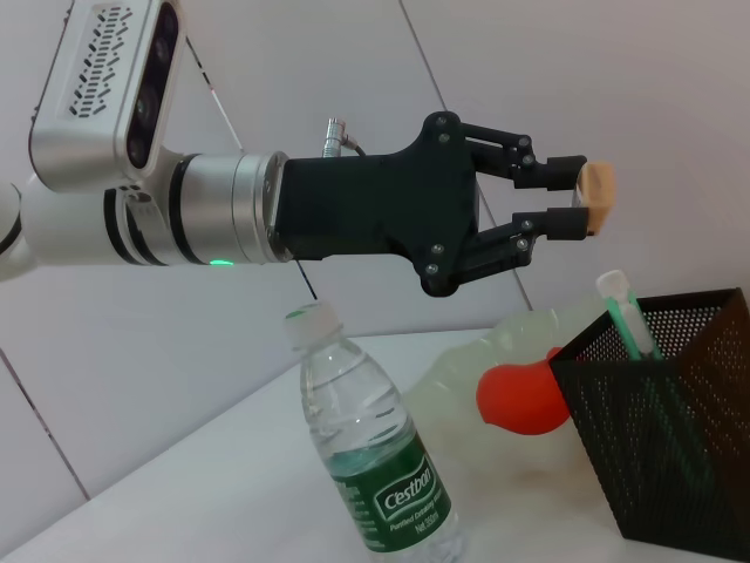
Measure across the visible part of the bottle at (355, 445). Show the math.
True span ≈ 5.7 cm
Endpoints: (322, 461), (410, 419)
Span in the image = sqrt((410 - 322)^2 + (461 - 419)^2) = 98 px
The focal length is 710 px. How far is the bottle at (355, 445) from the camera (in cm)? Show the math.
Distance from the camera = focal length * true span / span in the image = 710 * 5.7 / 98 = 41.3 cm
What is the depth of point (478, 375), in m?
0.613
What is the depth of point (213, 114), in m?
1.013
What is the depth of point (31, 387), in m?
0.860
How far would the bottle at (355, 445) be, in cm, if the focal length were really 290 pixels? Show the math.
Distance from the camera = focal length * true span / span in the image = 290 * 5.7 / 98 = 16.9 cm
